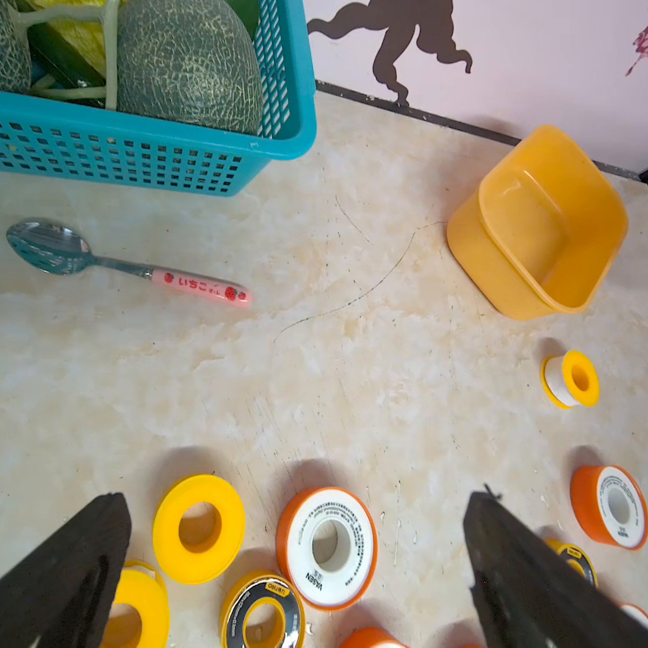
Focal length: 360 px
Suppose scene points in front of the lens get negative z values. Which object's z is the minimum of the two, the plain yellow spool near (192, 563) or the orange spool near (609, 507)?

The orange spool.

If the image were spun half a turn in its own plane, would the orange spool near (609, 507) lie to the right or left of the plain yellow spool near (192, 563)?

Left.

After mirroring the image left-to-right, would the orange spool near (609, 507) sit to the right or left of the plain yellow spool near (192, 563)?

Left.

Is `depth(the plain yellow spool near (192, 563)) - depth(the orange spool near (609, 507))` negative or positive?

Negative.

